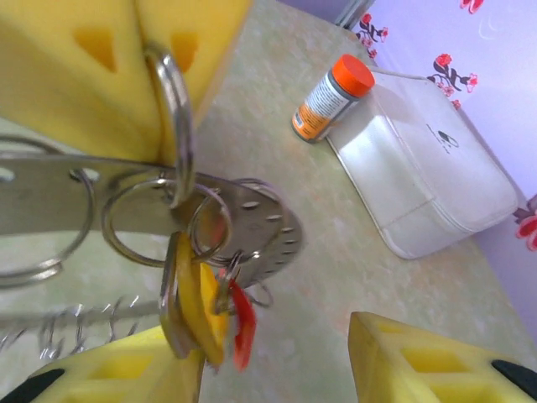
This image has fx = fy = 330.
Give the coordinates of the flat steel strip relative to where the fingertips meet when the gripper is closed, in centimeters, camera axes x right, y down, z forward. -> -4.0, -3.8, -3.6
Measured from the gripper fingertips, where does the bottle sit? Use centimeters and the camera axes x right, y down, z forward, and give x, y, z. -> 7.1, -15.8, 29.6
